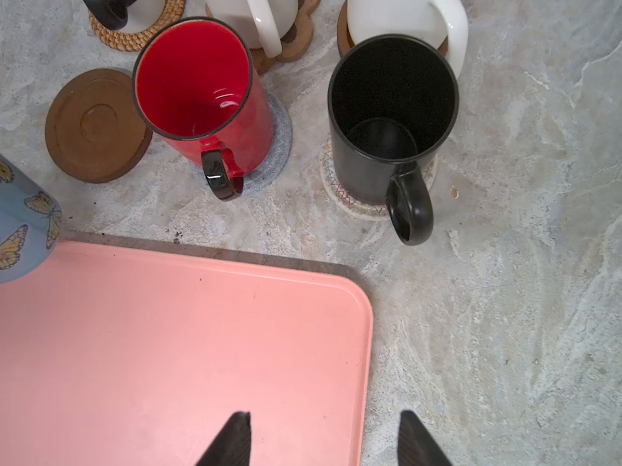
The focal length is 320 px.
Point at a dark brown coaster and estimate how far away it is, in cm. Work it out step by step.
Location: (97, 134)
Edges: (75, 77), (114, 179)
Size in pixels = √((114 − 75)² + (179 − 77)²) = 109 px
Physical size ≈ 11.3 cm
Depth = focal length × physical size / size in pixels = 320 × 11.3 / 109 = 33.2 cm
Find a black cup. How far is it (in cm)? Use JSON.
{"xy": [392, 96], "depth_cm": 26.2}
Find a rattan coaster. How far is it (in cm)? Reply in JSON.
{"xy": [128, 42], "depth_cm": 34.2}
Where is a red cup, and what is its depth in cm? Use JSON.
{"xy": [199, 96], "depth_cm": 29.6}
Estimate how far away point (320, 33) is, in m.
0.328
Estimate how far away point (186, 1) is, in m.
0.348
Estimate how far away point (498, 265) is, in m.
0.282
